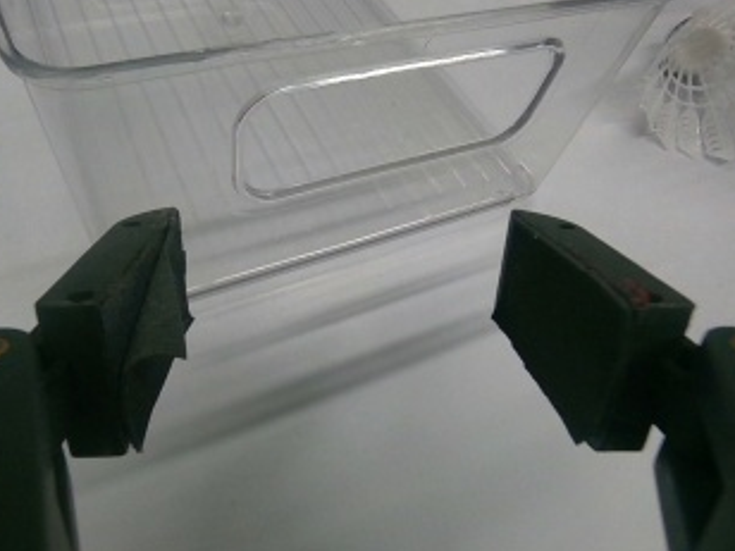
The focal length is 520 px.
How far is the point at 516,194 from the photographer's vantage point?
0.20 metres

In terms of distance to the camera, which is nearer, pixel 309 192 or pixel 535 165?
pixel 309 192

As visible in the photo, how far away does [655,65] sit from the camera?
0.26 meters

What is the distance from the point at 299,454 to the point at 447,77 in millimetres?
174

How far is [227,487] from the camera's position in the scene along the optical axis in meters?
0.12

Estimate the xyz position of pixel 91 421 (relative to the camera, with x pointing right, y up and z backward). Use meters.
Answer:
(-0.041, -0.022, -0.074)

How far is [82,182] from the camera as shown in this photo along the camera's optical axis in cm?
9.4

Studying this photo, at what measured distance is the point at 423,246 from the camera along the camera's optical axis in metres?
0.17

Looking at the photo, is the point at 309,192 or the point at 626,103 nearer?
the point at 309,192

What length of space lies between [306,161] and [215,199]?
7.3 cm

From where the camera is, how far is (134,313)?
0.260 feet

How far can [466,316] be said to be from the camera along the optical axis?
16.2 centimetres

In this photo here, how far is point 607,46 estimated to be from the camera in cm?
13.9

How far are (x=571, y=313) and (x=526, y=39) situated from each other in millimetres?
67

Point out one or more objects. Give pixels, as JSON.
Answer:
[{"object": "clear tray", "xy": [289, 101]}]

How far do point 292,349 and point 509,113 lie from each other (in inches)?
5.72

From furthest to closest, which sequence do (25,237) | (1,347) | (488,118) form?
(488,118), (25,237), (1,347)

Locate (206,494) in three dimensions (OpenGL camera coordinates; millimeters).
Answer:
(-38, -52, -118)
